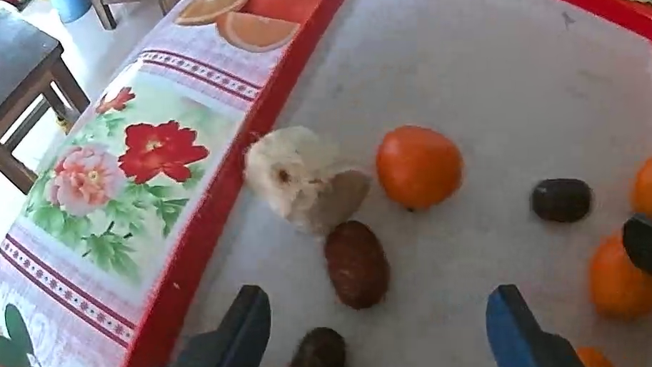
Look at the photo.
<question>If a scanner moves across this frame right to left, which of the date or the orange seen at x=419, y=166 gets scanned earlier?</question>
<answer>The orange</answer>
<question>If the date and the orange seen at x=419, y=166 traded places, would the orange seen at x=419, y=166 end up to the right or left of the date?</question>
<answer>Left</answer>
